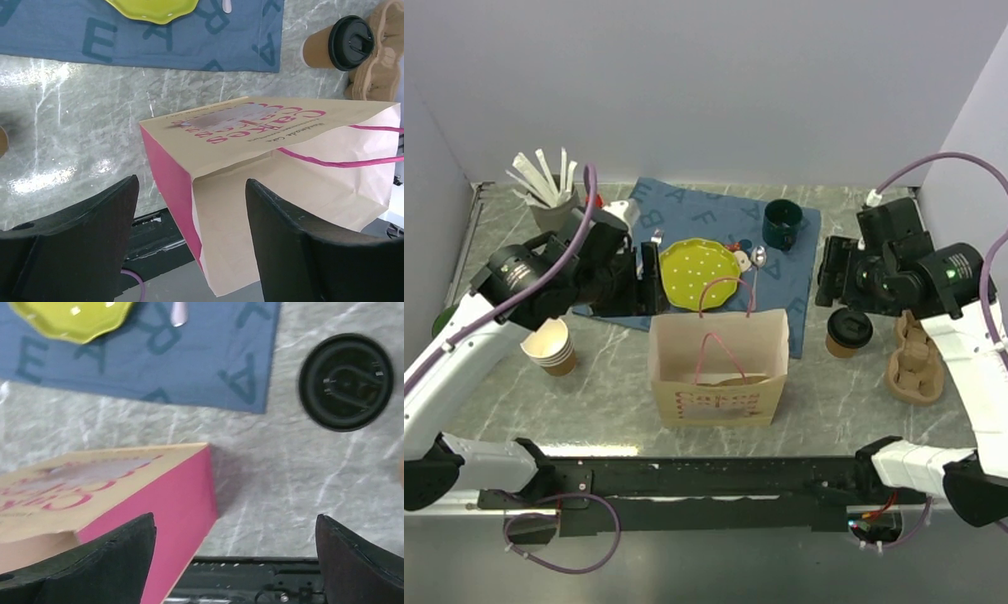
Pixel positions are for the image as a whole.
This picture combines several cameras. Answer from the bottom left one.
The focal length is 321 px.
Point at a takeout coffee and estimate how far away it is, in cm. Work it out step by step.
Pixel: (345, 382)
Edges: (310, 352), (381, 411)
Span in the image = √((381 - 310)² + (411 - 352)²) = 92 px
True span ≈ 8.5 cm
Distance = focal length · true span / span in the image = 321 · 8.5 / 92 = 29.7 cm
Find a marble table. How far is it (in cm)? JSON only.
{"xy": [304, 478], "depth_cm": 42.2}
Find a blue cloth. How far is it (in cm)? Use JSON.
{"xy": [207, 355], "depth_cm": 39.5}
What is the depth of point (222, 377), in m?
0.40
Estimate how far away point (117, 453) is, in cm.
41.8
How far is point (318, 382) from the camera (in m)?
0.29
